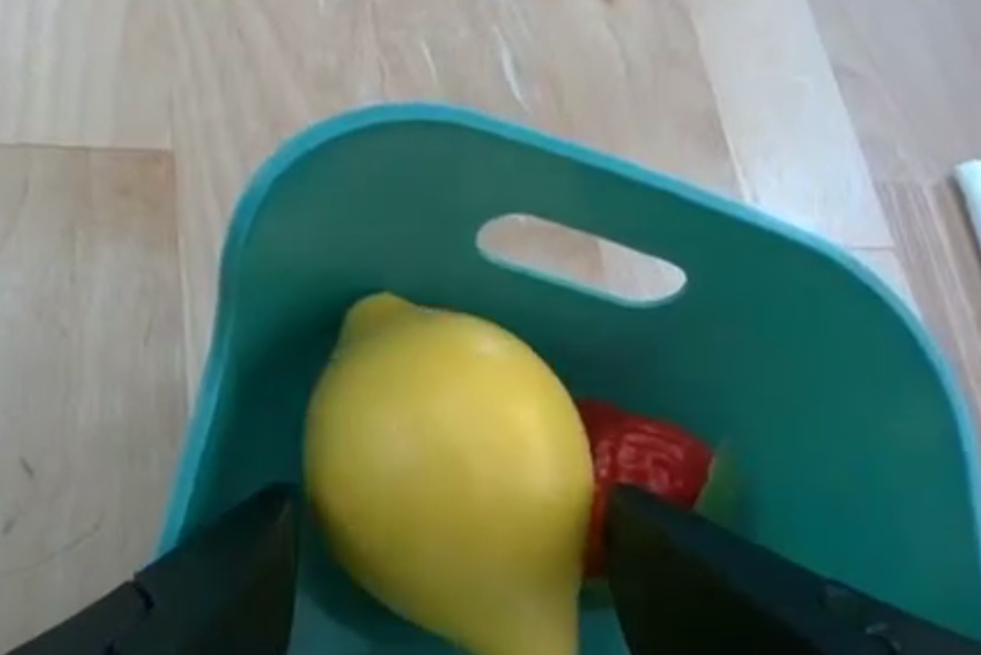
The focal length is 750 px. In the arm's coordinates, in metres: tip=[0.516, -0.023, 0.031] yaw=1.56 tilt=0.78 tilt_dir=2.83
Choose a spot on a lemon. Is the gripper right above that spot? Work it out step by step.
Lemon: at (450, 514)
Spot straight below the gripper: (459, 525)
Gap right in the image ≈ -0.004 m
Gap up in the image ≈ -0.001 m
Image right, in the arm's axes = (cos(yaw), sin(yaw)) = (cos(1.56), sin(1.56)) = (0.011, 1.000)
Image up, in the arm's axes = (-sin(yaw), cos(yaw)) = (-1.000, 0.011)
Move = gap right × image right + gap up × image up = -0.004 × (0.011, 1.000) + (-0.001) × (-1.000, 0.011) = (0.001, -0.004) m
Target = tip + move = (0.516, -0.023) + (0.001, -0.004) = (0.517, -0.027) m
Distance to move = √(0.001² + (-0.004)²) = 0.004 m
Lined up (within 0.02 m)? 0.004 < 0.02, so yes
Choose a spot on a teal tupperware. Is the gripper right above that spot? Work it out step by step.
Teal tupperware: at (801, 364)
Spot straight below the gripper: (459, 525)
Gap right in the image ≈ 0.050 m
Gap up in the image ≈ 0.024 m
Image right, in the arm's axes = (cos(yaw), sin(yaw)) = (cos(1.56), sin(1.56)) = (0.011, 1.000)
Image up, in the arm's axes = (-sin(yaw), cos(yaw)) = (-1.000, 0.011)
Move = gap right × image right + gap up × image up = 0.050 × (0.011, 1.000) + 0.024 × (-1.000, 0.011) = (-0.023, 0.050) m
Target = tip + move = (0.516, -0.023) + (-0.023, 0.050) = (0.493, 0.027) m
Distance to move = √((-0.023)² + 0.050²) = 0.055 m
Lined up (within 0.02 m)? 0.055 ≥ 0.02, so no
